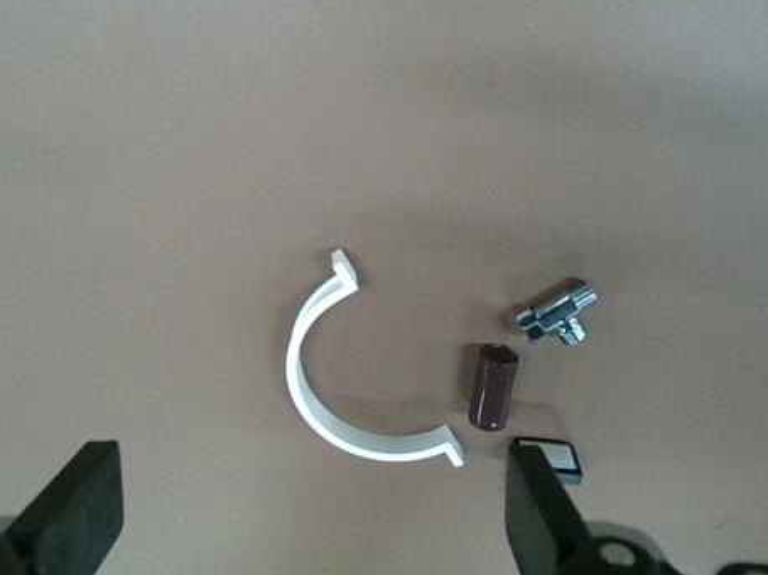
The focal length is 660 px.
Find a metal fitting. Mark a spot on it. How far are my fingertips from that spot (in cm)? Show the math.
Where the fingertips would meet: pixel (313, 480), depth ~ 16.4 cm
Metal fitting: pixel (554, 314), depth ~ 47.7 cm
Ahead = object depth - fingertip depth = 47.7 - 16.4 = 31.3 cm
Right of the fingertips ~ 15.6 cm
Down from the fingertips ~ -0.3 cm
Distance = sqrt(ahead**2 + right**2 + down**2) = sqrt(31.3**2 + 15.6**2 + (-0.3)**2) = 35.0 cm
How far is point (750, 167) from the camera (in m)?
0.45
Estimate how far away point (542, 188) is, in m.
0.46
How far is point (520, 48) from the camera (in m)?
0.43
